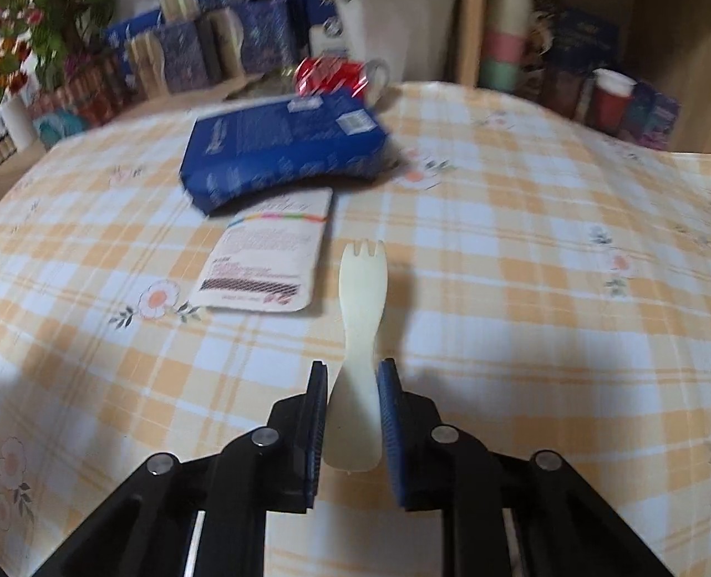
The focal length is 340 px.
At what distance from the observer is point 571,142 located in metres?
0.312

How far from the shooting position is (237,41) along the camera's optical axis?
52.4cm

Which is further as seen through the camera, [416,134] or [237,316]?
[416,134]

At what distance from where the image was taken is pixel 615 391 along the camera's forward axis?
0.141 metres

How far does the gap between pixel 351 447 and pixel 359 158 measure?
18.4cm

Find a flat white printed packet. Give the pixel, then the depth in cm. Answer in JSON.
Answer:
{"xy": [269, 260], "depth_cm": 18.7}

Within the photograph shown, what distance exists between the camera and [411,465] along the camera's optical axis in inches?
2.87

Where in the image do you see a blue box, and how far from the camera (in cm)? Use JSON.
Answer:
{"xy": [285, 147], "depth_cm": 21.8}

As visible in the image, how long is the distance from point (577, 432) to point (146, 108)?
83.4 cm

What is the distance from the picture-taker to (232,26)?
0.493 meters

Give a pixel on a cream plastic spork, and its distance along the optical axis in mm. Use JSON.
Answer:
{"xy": [359, 332], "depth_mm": 145}

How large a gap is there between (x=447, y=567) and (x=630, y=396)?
16.5cm

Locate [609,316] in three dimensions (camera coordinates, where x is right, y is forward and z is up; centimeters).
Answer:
(16.0, 17.1, -1.7)

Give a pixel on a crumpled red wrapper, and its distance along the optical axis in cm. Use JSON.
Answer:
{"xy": [330, 75], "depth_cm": 34.3}

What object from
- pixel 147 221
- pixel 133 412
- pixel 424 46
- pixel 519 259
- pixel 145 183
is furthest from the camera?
pixel 424 46

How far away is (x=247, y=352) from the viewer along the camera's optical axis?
0.548ft

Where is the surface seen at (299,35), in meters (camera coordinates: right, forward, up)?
(-0.110, 0.533, 0.501)

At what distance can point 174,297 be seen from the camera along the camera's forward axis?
7.48 inches

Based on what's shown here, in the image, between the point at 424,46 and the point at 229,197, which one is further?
the point at 424,46

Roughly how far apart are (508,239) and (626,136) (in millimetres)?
412

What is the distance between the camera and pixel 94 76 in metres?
0.468
